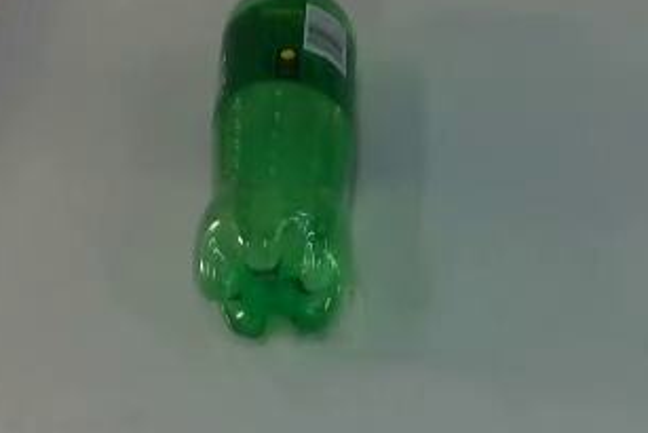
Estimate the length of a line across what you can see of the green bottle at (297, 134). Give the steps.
Physical size ≈ 5.9 cm
Endpoints: (213, 130), (355, 137)
Apparent size = √((355 − 213)² + (137 − 130)²) = 142 px
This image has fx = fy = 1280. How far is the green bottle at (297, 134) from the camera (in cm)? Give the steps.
Depth = focal length × physical size / apparent size = 1280 × 5.9 / 142 = 53.2 cm
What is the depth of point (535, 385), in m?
0.501
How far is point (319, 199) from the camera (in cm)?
50.9
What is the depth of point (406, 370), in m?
0.508
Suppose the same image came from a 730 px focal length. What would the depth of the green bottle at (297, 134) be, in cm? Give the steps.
Depth = focal length × physical size / apparent size = 730 × 5.9 / 142 = 30.3 cm
